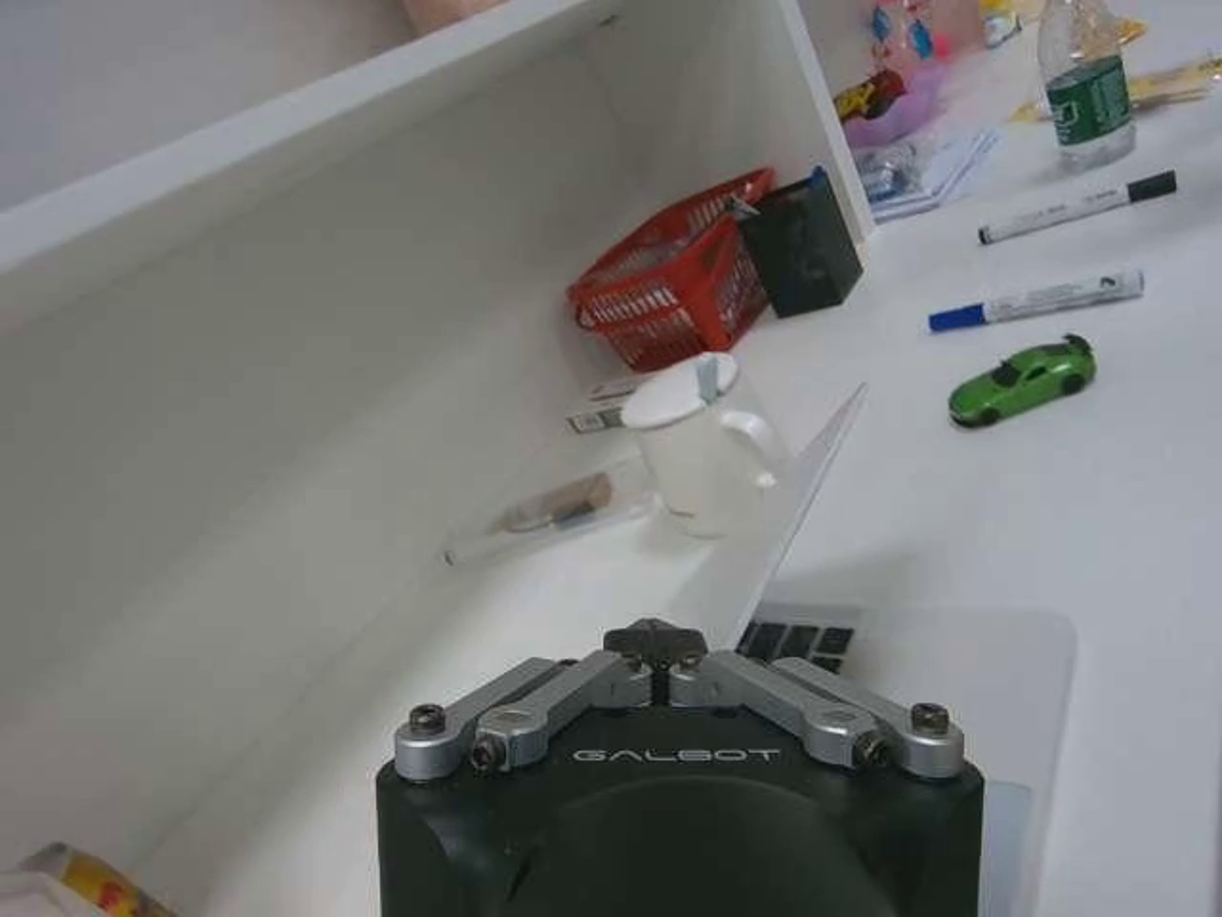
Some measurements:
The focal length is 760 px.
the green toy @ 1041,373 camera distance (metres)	0.438
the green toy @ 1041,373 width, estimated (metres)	0.033
